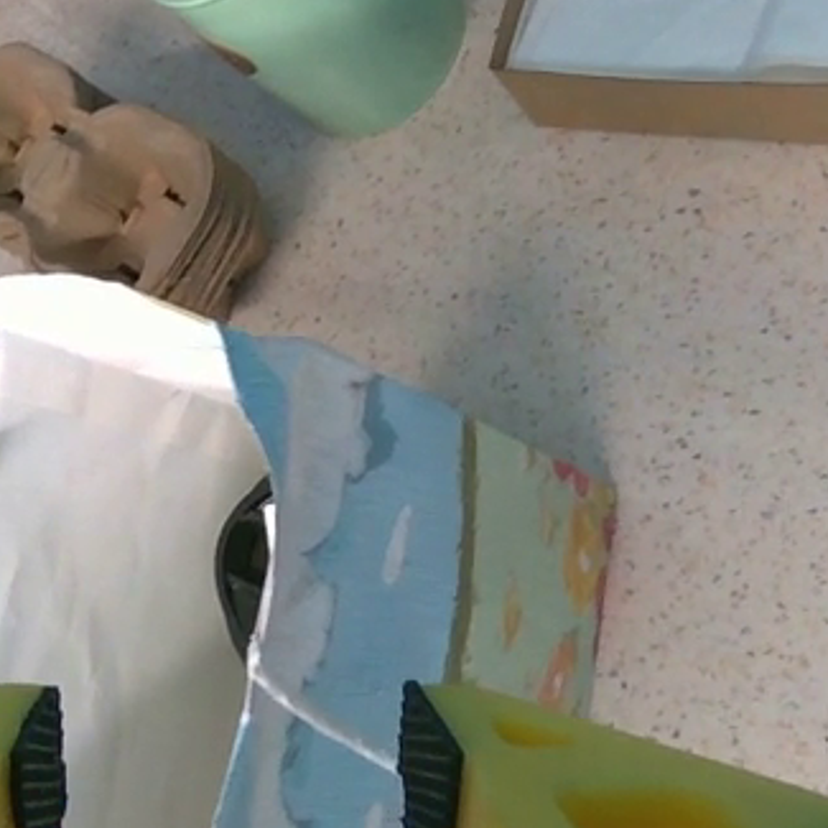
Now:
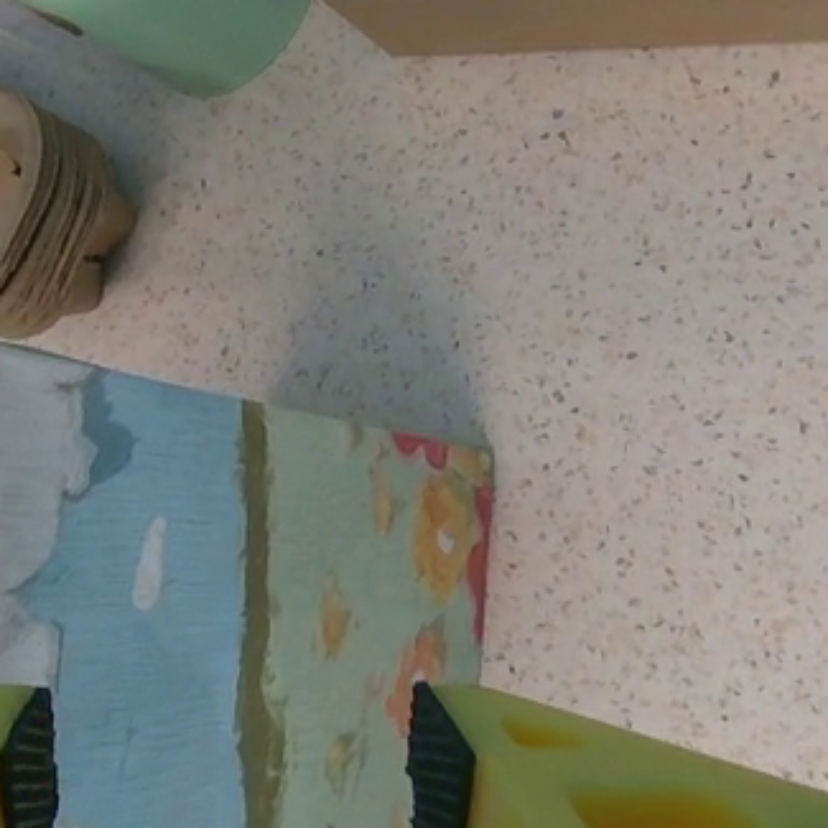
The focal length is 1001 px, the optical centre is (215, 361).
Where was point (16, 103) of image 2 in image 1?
[189, 133]
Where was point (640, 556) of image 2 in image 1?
[753, 591]
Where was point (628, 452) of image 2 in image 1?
[746, 497]
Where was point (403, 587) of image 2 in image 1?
[555, 596]
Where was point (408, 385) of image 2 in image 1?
[535, 423]
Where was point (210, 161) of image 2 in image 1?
[347, 203]
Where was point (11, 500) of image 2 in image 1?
[313, 475]
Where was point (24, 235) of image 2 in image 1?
[186, 254]
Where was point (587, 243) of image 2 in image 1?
[716, 309]
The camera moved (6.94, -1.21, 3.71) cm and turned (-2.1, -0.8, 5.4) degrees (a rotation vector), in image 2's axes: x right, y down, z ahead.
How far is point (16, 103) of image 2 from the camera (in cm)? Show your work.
In image 1: (189, 133)
Lens distortion: small
Corrected for the turn = (189, 133) rotated by (2.1, 0.8, -5.4) degrees = (180, 97)
Parallax in x = 180 - 16 = 164 px
Pixels from centre = 180 - 215 = -35 px
Depth = (focal length * move right - pixels from centre * move ahead) / parallax = (1001 * 6.94 - (-35) * 3.71) / 164 = (6946.94 - (-129.85)) / 164 = 7076.79 / 164 = 43.2 cm
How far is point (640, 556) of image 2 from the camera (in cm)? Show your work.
In image 1: (753, 591)
Lens distortion: small
Corrected for the turn = (753, 591) rotated by (2.1, 0.8, -5.4) degrees = (785, 502)
Parallax in x = 785 - 640 = 145 px
Pixels from centre = 785 - 215 = 570 px
Depth = (focal length * move right - pixels from centre * move ahead) / parallax = (1001 * 6.94 - 570 * 3.71) / 145 = (6946.94 - 2114.7) / 145 = 4832.24 / 145 = 33.3 cm
